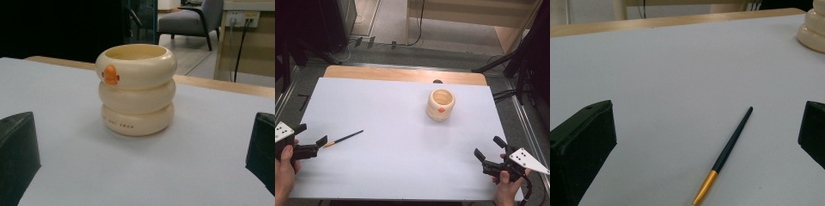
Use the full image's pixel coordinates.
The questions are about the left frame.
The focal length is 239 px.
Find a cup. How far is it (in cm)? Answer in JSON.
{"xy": [136, 89], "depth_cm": 27.4}
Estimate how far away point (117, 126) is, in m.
0.30
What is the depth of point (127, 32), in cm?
160.9
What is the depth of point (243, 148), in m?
0.28
